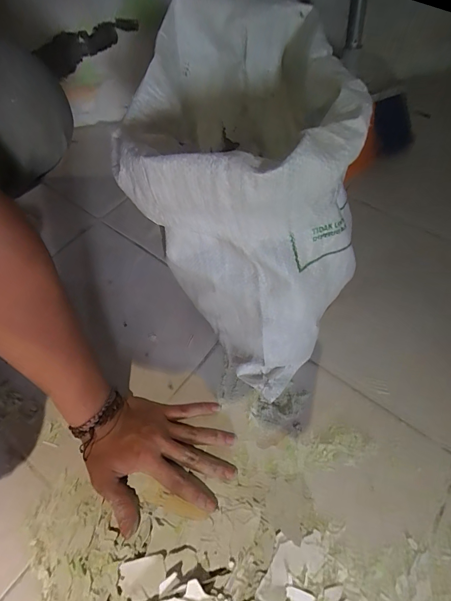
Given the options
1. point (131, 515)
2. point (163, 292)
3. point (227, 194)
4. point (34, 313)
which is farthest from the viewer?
point (163, 292)

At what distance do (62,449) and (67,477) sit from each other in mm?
32

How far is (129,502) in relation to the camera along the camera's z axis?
34.1cm

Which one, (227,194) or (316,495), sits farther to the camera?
(316,495)

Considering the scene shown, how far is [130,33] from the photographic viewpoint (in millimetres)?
647

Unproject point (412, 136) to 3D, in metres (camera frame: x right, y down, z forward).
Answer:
(0.372, -0.327, 0.683)

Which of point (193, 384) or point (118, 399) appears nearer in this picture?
point (118, 399)

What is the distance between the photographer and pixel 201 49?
0.347m

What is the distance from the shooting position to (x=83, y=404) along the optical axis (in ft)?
1.090

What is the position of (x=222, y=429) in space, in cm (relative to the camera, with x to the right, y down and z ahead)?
(-0.3, 15.3, 40.9)

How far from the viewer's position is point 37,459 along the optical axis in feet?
1.298

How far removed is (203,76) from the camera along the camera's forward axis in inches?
13.89

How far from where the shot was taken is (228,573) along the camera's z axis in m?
0.316

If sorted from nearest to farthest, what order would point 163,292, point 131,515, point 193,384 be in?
point 131,515, point 193,384, point 163,292

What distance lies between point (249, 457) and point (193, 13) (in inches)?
18.66

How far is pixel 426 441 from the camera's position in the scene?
0.406 m

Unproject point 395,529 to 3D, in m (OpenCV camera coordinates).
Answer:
(0.175, 0.236, 0.359)

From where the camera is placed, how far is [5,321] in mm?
270

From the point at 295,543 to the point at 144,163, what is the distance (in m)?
0.361

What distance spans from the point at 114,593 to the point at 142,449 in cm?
12.0

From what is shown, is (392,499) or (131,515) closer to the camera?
(131,515)

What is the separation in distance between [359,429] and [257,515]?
0.153m

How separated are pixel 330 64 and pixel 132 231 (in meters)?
0.390
